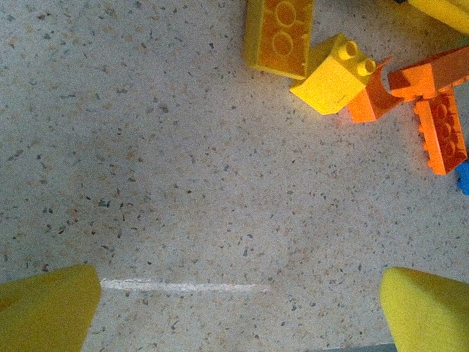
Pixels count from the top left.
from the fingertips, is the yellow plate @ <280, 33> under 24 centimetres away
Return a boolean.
true
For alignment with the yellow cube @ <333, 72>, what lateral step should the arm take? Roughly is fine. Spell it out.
right: five centimetres
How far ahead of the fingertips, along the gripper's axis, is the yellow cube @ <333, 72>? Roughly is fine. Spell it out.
ten centimetres
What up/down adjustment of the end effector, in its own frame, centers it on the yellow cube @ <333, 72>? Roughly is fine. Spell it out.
up: five centimetres
